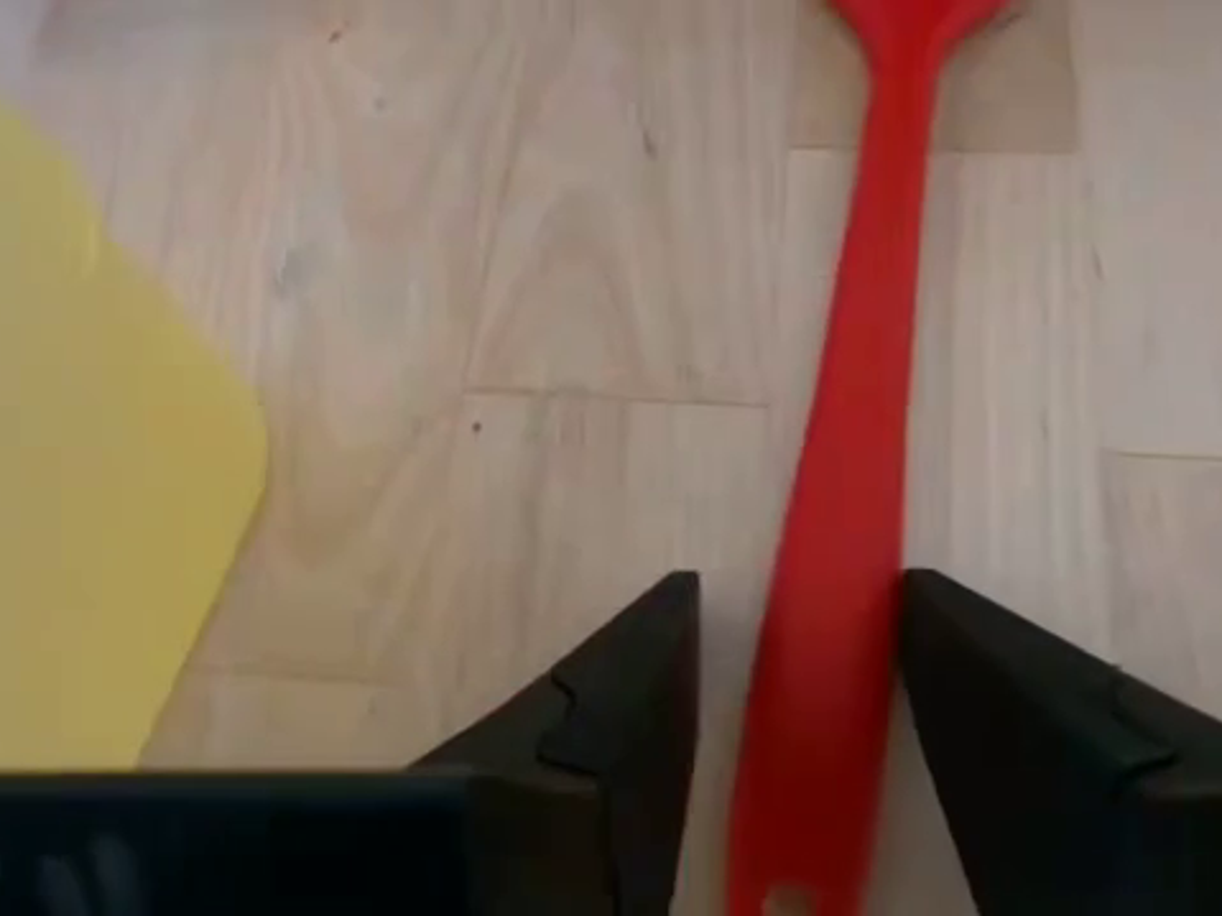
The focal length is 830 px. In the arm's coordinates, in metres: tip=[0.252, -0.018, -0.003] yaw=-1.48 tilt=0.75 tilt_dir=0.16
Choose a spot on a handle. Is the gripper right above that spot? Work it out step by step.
Handle: pixel (855, 458)
Spot straight below the gripper: (798, 605)
Offset right in the image ≈ 0.008 m
Offset up in the image ≈ 0.019 m
Image right, in the arm's axes = (cos(yaw), sin(yaw)) = (cos(-1.48), sin(-1.48)) = (0.091, -0.996)
Image up, in the arm's axes = (-sin(yaw), cos(yaw)) = (0.996, 0.091)
Move = offset right * image right + offset up * image up = 0.008 * (0.091, -0.996) + 0.019 * (0.996, 0.091) = (0.020, -0.006) m
Goal = tip + move = (0.252, -0.018) + (0.020, -0.006) = (0.272, -0.024) m
Length of the move = sqrt(0.020^2 + (-0.006)^2) = 0.021 m
Lined up (within 0.02 m)? 0.021 >= 0.02, so no
